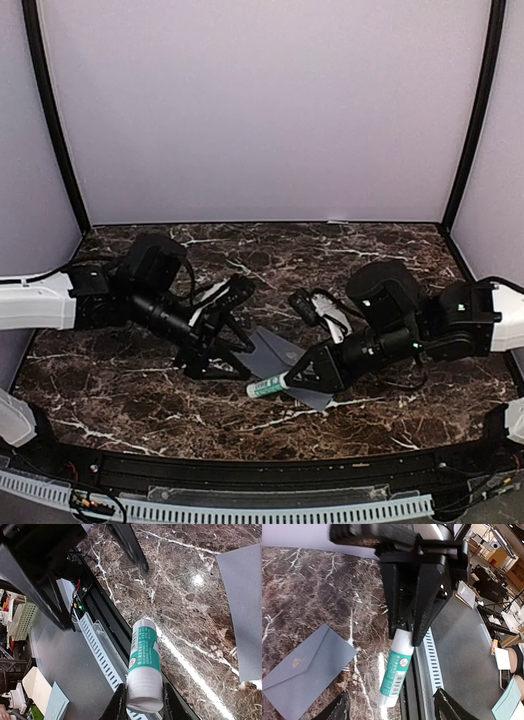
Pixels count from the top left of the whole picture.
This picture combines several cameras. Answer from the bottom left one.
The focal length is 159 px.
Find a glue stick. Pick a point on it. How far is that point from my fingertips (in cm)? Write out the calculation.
Where the fingertips would meet: at (144, 689), depth ≈ 9.4 cm
Glue stick: at (144, 655), depth ≈ 10.8 cm
Ahead = object depth − fingertip depth = 10.8 − 9.4 = 1.4 cm
Right of the fingertips ≈ 0.0 cm
Down from the fingertips ≈ -1.9 cm
Straight-line distance = √(ahead² + right² + down²) = √(1.4² + 0.0² + (-1.9)²) = 2.4 cm
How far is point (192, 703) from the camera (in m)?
0.228
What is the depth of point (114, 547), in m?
0.420
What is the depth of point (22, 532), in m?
0.087
